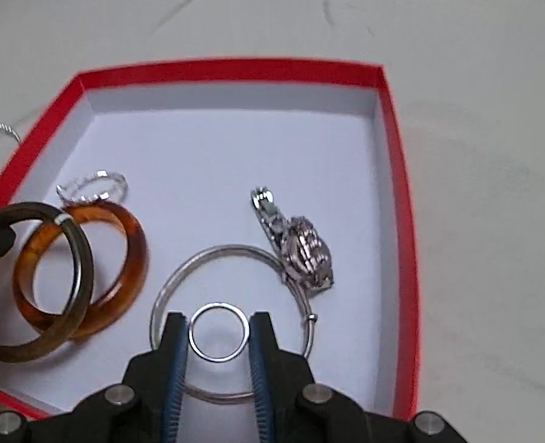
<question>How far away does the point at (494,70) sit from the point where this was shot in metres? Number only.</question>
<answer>0.276</answer>
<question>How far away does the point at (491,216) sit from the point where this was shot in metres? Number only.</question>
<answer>0.181</answer>
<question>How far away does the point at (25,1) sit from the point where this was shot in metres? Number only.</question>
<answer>0.525</answer>
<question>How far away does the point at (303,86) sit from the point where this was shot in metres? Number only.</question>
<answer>0.215</answer>
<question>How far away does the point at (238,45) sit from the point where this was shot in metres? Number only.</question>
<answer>0.297</answer>
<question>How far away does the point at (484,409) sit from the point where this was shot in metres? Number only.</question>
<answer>0.123</answer>
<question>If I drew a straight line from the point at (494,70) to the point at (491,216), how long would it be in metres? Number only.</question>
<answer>0.184</answer>
